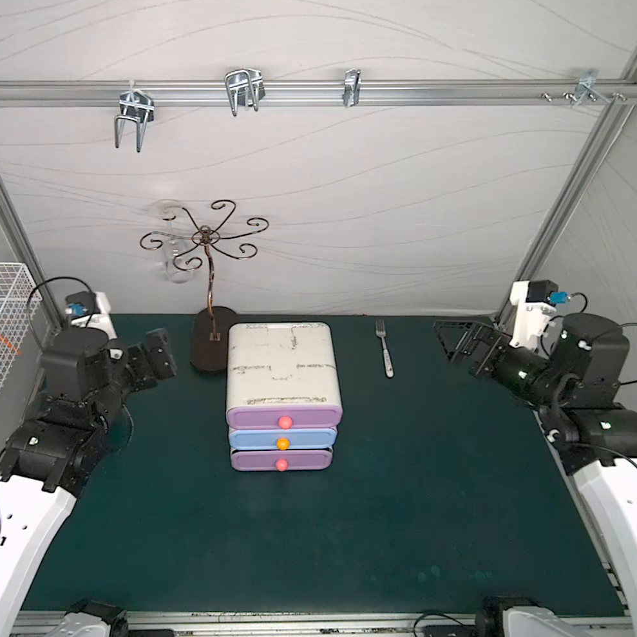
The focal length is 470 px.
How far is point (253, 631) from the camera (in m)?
0.780
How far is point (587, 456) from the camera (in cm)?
48.0
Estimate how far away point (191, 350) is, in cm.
115.2
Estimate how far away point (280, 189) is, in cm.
100.1
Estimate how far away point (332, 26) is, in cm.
76.6
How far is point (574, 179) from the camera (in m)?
0.956
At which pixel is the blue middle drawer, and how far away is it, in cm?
(239, 439), 86.5 cm
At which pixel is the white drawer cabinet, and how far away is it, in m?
(283, 363), 0.848 m
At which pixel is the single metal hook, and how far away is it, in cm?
(352, 89), 79.9 cm
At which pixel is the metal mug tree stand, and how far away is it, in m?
(214, 332), 1.150 m
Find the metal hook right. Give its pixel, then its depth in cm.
(585, 87), 78.4 cm
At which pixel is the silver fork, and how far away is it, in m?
(380, 325), 1.214 m
